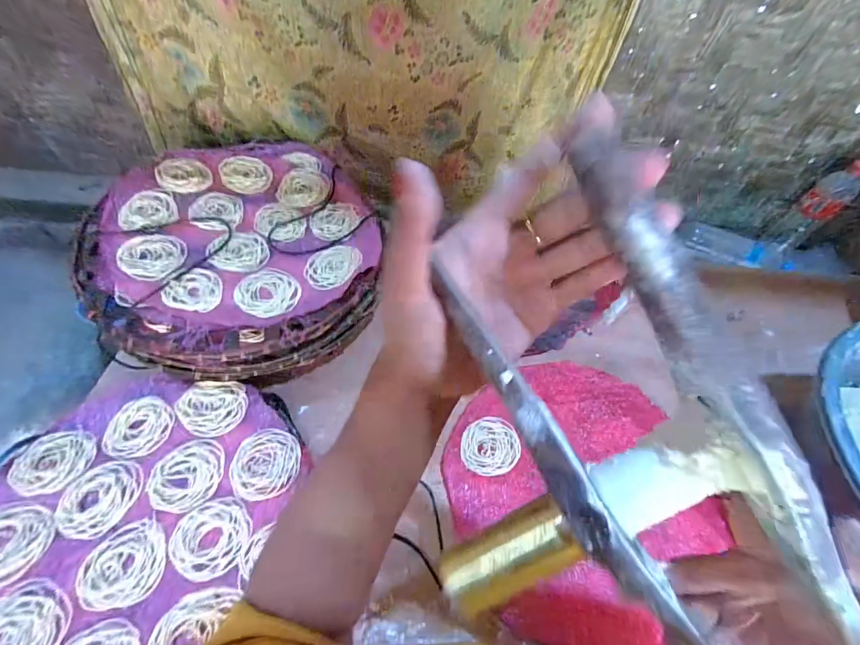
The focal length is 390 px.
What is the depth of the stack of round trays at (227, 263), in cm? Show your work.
Edges: (72, 263), (380, 263)
True span ≈ 45.8 cm
Span in pixels = 380 - 72 = 308 px
Depth = focal length * true span / span in pixels = 390 * 45.8 / 308 = 58.0 cm
